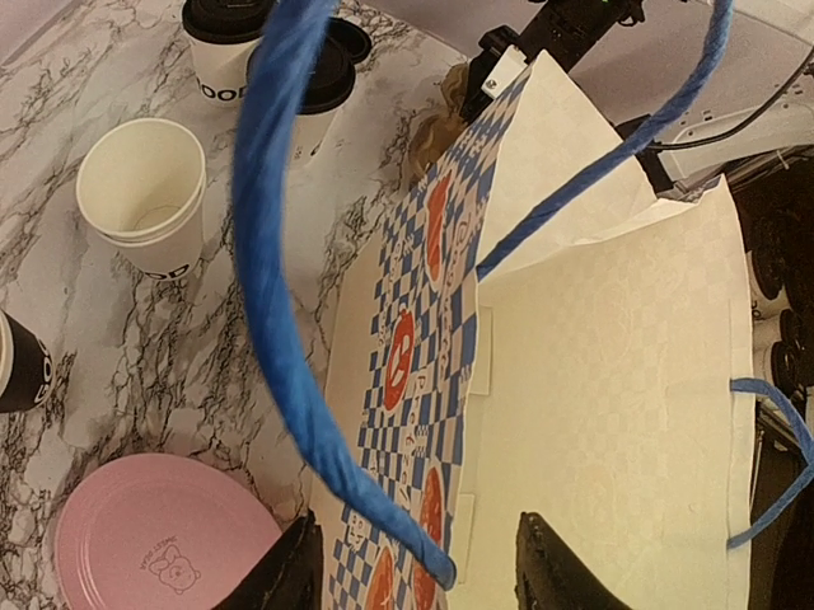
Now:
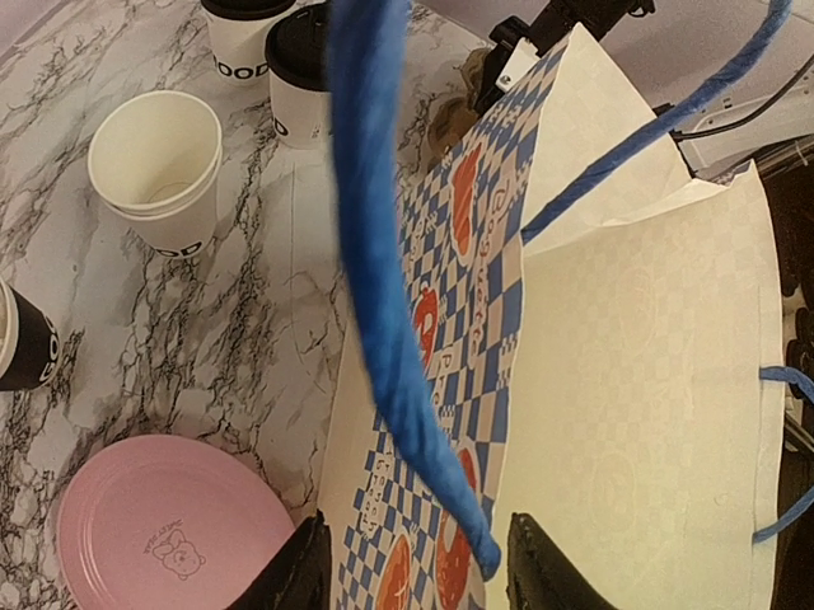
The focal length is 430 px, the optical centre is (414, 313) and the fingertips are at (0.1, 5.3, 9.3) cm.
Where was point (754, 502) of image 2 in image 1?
[728, 510]
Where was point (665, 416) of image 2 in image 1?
[642, 426]
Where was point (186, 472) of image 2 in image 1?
[179, 489]
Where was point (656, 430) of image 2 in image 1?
[633, 440]
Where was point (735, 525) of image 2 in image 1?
[710, 532]
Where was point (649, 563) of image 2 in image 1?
[630, 568]
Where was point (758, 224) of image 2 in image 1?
[729, 238]
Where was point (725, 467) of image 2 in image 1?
[700, 475]
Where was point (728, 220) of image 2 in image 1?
[699, 234]
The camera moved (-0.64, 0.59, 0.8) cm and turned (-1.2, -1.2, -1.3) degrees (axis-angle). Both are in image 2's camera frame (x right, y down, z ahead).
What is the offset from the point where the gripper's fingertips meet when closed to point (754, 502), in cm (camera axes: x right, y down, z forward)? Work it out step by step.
In image 1: (728, 510)
Lens distortion: too large to triangulate
Depth ≈ 13.5 cm
Right of the camera ≈ 14.9 cm
Down from the camera ≈ 8.3 cm
Offset = (right, down, depth) - fingertips = (14.9, 8.3, 13.5) - (0.1, 5.3, 9.3) = (14.8, 3.0, 4.2) cm
Between the fingers? no
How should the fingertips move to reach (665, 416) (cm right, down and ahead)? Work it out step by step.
In image 1: (642, 426)
Lens distortion: too large to triangulate
Depth ≈ 19.1 cm
Right of the camera ≈ 12.9 cm
Down from the camera ≈ 5.3 cm
Offset = (right, down, depth) - fingertips = (12.9, 5.3, 19.1) - (0.1, 5.3, 9.3) = (12.8, 0.0, 9.8) cm
Between the fingers? no
